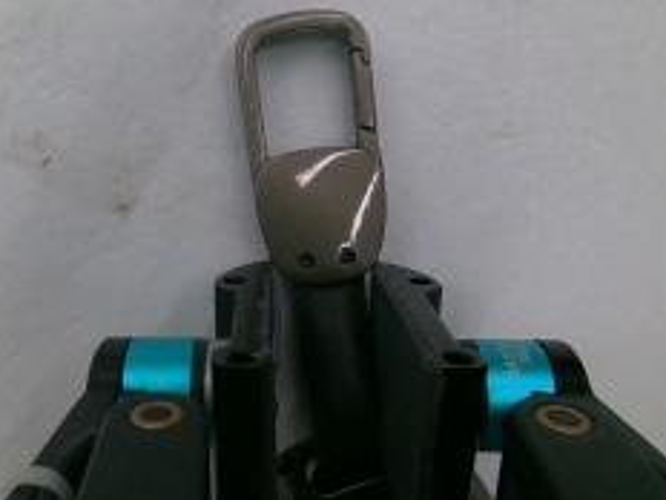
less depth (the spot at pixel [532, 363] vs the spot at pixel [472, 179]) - the spot at pixel [532, 363]
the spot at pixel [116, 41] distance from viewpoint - 102 mm
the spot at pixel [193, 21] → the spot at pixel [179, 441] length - 72 mm
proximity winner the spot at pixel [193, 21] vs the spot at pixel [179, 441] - the spot at pixel [179, 441]
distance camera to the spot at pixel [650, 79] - 116 mm
